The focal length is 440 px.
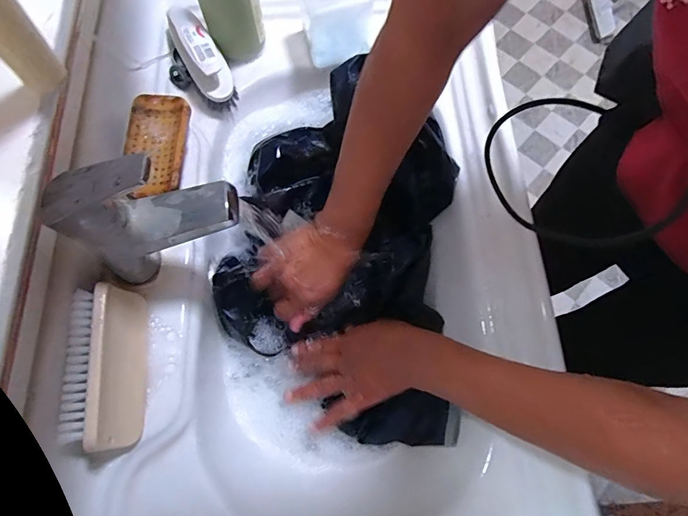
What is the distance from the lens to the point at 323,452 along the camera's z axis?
19.09 inches

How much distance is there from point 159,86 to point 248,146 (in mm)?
130

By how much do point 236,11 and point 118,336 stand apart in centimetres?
38.1

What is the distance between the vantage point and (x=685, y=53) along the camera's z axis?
23.8 centimetres

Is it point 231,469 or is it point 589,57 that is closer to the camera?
point 231,469

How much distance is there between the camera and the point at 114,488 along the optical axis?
39.0 centimetres

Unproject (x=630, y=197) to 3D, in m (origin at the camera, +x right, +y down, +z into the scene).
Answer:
(0.285, -0.060, 0.435)

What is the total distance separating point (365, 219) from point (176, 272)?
0.672ft

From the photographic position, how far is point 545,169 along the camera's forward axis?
56.54 inches

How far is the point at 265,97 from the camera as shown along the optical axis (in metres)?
0.579

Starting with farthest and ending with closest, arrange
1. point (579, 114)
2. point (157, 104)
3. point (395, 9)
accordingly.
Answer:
1. point (579, 114)
2. point (157, 104)
3. point (395, 9)

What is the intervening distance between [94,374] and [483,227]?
0.407 m

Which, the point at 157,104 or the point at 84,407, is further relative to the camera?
the point at 157,104

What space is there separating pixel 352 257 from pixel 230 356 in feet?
0.621

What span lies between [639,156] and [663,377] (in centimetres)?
35.8

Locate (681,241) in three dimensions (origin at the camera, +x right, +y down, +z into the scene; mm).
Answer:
(300, -15, 389)

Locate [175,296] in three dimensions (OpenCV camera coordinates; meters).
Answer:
(-0.173, 0.040, 0.451)

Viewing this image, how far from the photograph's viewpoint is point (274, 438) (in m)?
0.493

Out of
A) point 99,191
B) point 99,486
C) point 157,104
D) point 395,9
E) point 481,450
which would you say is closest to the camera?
point 99,191

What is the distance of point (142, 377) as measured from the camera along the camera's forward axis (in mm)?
408

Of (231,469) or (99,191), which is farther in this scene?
(231,469)

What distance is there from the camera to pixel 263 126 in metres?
0.579

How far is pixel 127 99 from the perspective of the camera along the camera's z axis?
0.526 metres
